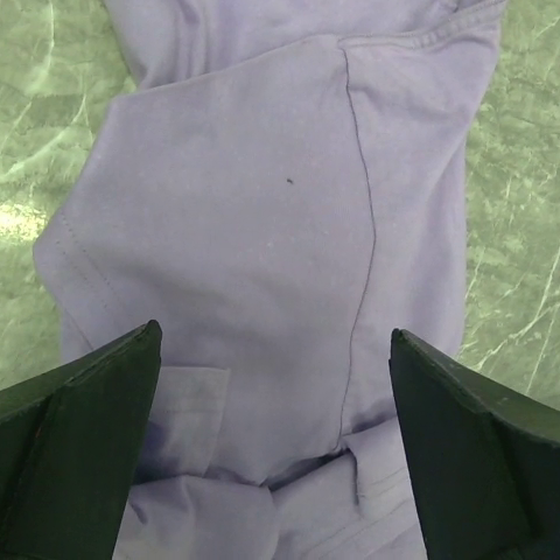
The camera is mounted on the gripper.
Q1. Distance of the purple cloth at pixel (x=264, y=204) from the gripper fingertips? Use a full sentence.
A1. From the fingertips, the distance to the purple cloth comes to 0.104 metres.

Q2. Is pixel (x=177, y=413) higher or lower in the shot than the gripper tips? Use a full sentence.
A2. Pixel (x=177, y=413) is lower in the shot.

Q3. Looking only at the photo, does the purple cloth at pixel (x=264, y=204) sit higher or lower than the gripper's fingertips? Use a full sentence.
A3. The purple cloth at pixel (x=264, y=204) is higher in the photo.

